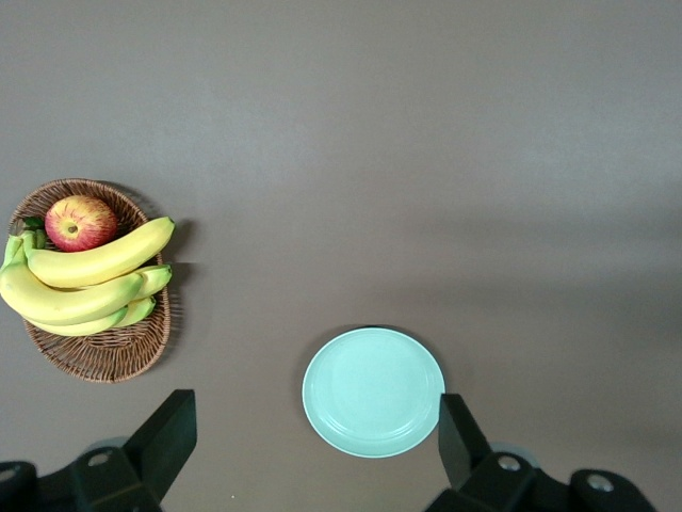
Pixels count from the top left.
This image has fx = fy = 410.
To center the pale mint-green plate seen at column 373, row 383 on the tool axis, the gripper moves 52 mm to the right and 152 mm down.
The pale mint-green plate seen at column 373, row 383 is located 448 mm from the end effector's fingertips.
